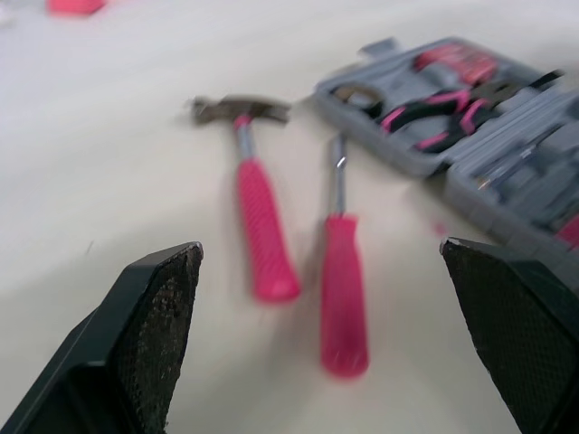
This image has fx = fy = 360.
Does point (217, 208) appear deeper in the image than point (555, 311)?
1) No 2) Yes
2)

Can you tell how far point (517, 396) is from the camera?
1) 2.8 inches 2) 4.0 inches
1)

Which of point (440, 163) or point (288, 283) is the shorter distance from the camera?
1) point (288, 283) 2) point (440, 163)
1)

